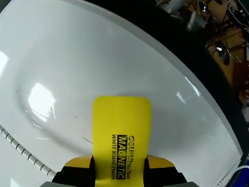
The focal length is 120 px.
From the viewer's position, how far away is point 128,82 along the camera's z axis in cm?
14.8

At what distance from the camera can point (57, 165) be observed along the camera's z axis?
12.7 cm

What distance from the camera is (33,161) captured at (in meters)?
0.12

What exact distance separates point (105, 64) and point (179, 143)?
16.0 centimetres

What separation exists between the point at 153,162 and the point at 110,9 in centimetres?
20.4

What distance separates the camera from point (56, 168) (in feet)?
0.41

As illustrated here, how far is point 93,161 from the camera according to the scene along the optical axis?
0.08m

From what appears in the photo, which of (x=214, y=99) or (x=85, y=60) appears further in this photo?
(x=214, y=99)

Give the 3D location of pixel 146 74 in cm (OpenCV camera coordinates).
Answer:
(2.9, -2.5, 15.3)

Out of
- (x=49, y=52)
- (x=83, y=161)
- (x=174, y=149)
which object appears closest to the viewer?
(x=83, y=161)

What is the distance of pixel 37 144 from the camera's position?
0.407 feet

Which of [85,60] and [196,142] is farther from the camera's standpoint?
[196,142]

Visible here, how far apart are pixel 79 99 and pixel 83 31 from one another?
9.6 centimetres

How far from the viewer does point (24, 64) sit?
0.411 ft

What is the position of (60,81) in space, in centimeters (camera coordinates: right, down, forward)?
(-8.3, -1.8, 13.5)

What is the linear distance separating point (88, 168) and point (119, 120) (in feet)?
0.14

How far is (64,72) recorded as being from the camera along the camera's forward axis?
13.6 cm

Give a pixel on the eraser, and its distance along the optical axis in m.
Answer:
(120, 146), 0.083 m
